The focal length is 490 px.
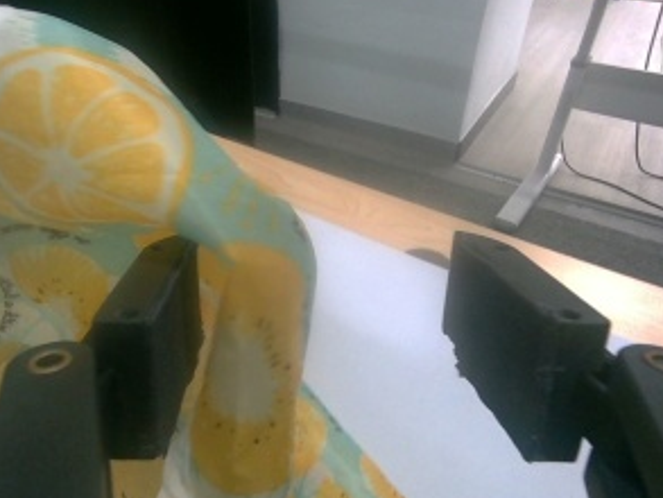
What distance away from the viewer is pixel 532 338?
3.01 inches

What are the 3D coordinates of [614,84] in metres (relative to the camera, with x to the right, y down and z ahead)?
(0.800, -0.469, 1.478)

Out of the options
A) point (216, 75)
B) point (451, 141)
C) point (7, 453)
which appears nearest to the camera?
point (7, 453)

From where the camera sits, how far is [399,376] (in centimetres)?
33.4

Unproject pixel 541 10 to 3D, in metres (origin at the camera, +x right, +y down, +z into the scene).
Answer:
(1.301, -1.490, 3.177)

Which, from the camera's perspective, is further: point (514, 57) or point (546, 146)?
point (514, 57)

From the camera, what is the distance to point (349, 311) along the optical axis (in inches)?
14.80

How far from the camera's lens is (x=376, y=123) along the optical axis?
186.3 centimetres

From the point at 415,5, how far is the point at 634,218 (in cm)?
91.8

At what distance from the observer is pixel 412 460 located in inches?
11.53

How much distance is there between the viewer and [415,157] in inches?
71.18

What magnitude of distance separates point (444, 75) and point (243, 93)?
66.5 cm

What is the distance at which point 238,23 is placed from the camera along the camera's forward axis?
1.427m

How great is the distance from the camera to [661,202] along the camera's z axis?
1599 mm

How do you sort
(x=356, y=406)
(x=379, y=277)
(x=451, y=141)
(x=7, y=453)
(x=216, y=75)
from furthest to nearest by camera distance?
(x=451, y=141) → (x=216, y=75) → (x=379, y=277) → (x=356, y=406) → (x=7, y=453)

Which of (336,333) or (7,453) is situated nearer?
(7,453)

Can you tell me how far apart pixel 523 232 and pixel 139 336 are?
1.517 m

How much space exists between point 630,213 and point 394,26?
925 millimetres

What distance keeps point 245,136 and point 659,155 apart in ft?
4.699

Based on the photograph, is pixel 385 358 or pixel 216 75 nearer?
pixel 385 358

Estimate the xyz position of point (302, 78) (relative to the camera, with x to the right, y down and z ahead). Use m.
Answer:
(-0.117, -0.663, 1.896)

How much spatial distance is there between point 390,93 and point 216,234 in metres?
1.790

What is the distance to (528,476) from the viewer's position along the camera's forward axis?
0.290m
